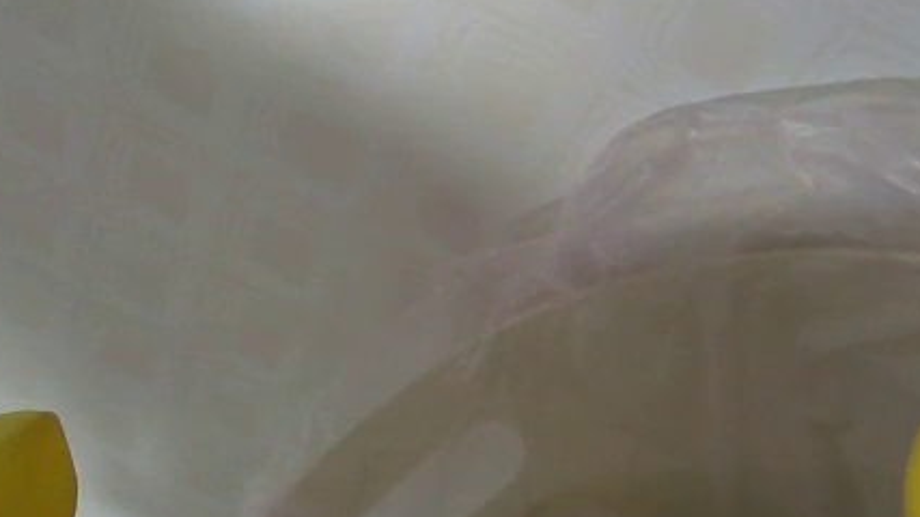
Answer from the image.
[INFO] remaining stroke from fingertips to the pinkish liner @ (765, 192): 14.5 centimeters
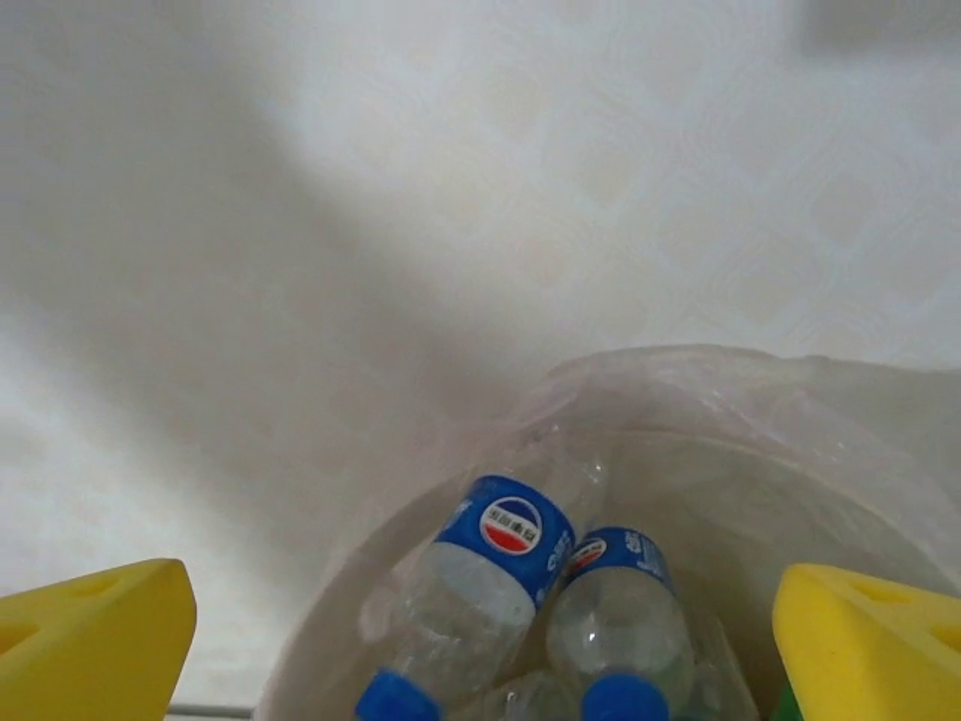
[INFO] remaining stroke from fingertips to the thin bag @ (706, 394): 19.2 centimeters
